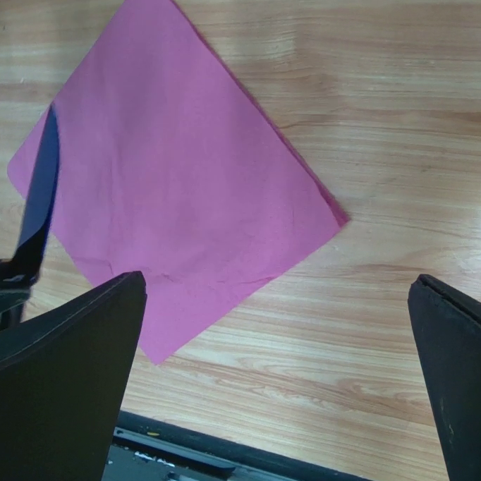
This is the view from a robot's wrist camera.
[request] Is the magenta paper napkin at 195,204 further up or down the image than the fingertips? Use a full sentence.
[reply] The magenta paper napkin at 195,204 is further up in the image.
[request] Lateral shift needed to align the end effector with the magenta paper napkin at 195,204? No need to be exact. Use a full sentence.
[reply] The left/right displacement of the magenta paper napkin at 195,204 relative to the tool tip is 2 inches left.
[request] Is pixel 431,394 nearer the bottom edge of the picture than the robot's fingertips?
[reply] Yes.
